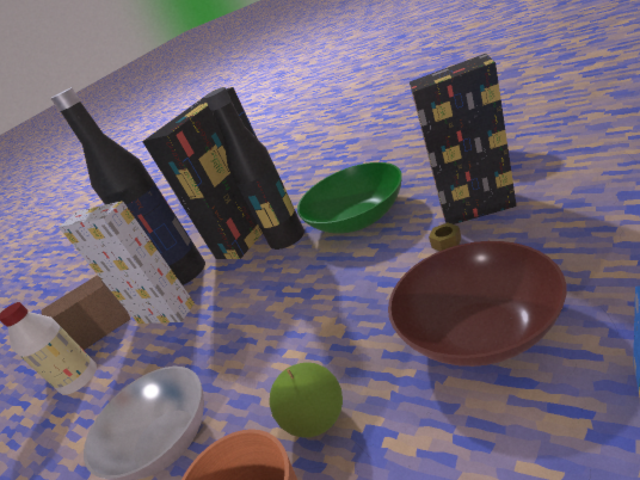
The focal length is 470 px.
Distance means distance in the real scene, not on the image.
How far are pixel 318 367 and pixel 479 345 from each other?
148mm

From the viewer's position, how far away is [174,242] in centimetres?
70.8

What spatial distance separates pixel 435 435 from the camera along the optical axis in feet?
1.201

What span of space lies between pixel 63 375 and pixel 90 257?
6.14 inches

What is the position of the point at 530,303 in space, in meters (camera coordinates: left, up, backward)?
(-0.194, -0.060, -0.430)

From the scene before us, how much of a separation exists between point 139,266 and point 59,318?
0.547 feet

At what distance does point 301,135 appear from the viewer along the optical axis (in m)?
1.111

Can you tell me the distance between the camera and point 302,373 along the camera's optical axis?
0.394 m

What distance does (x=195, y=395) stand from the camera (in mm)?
481

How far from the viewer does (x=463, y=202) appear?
1.904 ft

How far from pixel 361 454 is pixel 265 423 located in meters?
0.109

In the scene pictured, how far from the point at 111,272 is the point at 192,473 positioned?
0.375 metres

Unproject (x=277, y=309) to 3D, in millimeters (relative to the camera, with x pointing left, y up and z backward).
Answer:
(54, -90, -586)

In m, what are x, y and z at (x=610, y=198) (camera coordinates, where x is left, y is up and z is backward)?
(-0.321, 0.043, -0.529)

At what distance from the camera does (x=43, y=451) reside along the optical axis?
1.723 ft

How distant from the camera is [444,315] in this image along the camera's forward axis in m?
0.466

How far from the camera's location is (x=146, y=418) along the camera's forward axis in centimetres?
49.4
